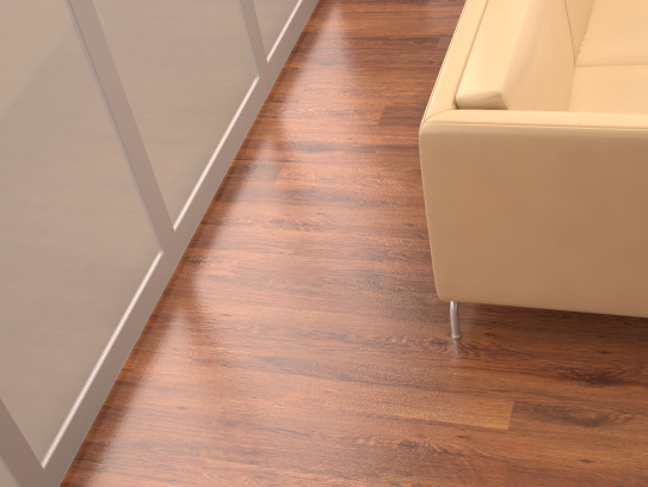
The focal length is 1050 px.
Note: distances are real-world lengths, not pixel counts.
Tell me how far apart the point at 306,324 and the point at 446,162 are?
857 mm

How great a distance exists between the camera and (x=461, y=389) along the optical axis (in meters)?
3.07

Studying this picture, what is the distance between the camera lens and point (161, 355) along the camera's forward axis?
3389 millimetres

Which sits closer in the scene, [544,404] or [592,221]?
[592,221]

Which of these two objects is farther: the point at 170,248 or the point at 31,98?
the point at 170,248

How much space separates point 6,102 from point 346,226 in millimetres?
1355

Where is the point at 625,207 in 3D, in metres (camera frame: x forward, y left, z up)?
(2.70, -0.76, 0.09)

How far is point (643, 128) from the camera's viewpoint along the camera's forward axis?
2558 millimetres

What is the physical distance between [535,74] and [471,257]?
52 cm

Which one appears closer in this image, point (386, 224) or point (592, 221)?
point (592, 221)

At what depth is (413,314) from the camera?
3.34 m

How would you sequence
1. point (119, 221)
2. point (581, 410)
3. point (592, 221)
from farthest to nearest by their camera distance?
1. point (119, 221)
2. point (581, 410)
3. point (592, 221)

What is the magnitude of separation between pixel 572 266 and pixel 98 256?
139 centimetres

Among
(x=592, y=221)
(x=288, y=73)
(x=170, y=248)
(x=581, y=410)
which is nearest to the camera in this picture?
(x=592, y=221)

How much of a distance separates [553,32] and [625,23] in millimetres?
639

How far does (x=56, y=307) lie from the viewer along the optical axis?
299 centimetres

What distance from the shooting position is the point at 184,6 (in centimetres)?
364

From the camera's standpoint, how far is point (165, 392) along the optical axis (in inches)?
128

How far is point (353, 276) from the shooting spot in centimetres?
351

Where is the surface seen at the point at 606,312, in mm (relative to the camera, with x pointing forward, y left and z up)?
(2967, -794, -194)

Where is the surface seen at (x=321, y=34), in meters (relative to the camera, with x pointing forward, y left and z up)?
(4.69, 0.01, 0.90)

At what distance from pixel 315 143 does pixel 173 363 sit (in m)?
1.16

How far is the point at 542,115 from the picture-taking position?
266 centimetres
